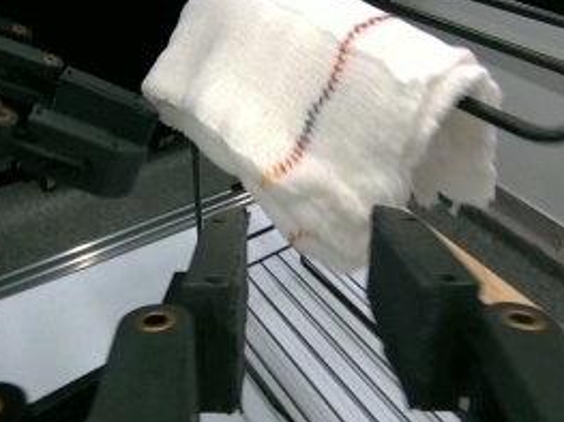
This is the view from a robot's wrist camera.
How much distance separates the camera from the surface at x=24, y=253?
Approximately 128 centimetres
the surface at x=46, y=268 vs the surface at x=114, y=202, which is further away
The surface at x=114, y=202
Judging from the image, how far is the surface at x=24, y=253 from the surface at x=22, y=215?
Approximately 17 centimetres
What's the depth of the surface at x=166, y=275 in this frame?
Approximately 42 centimetres
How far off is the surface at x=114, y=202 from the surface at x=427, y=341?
Approximately 152 centimetres
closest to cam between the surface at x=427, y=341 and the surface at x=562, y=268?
The surface at x=427, y=341
